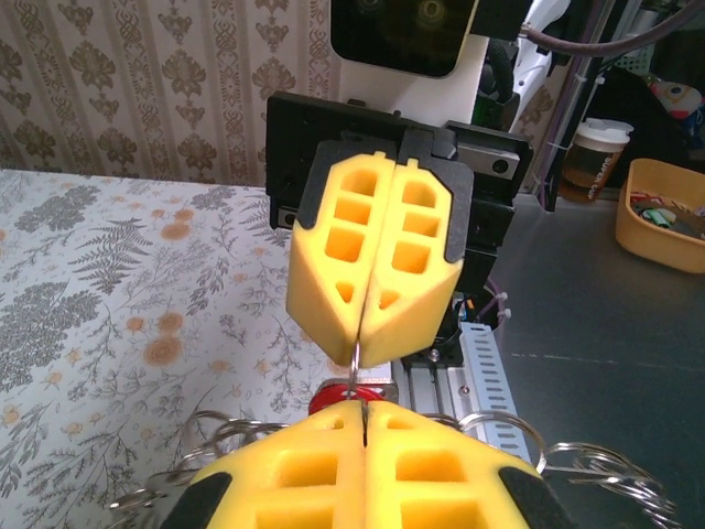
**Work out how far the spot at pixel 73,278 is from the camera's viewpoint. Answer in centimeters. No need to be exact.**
about 54 centimeters

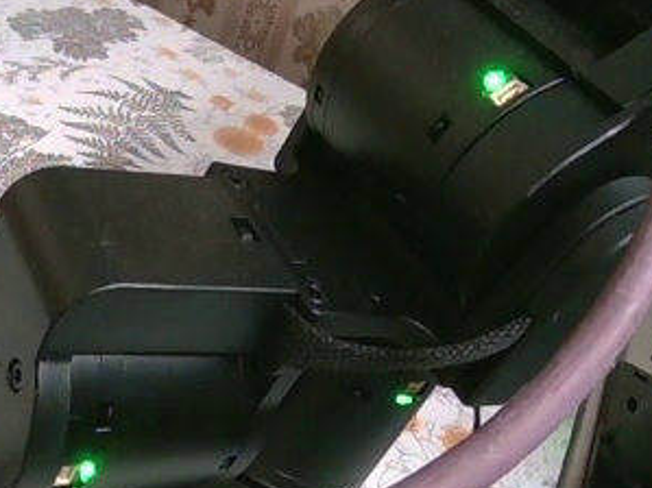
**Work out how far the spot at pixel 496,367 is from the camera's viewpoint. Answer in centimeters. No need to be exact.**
about 18 centimeters

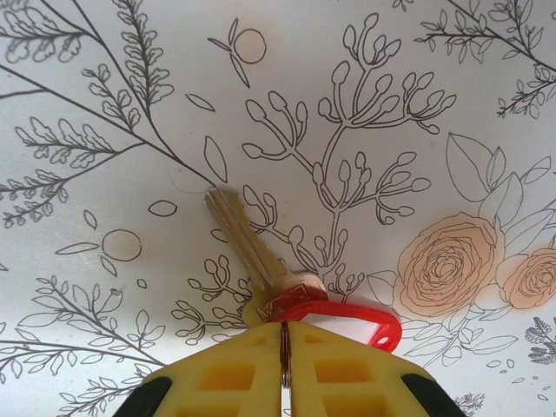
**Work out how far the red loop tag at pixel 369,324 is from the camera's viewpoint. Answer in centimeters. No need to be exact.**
about 11 centimeters

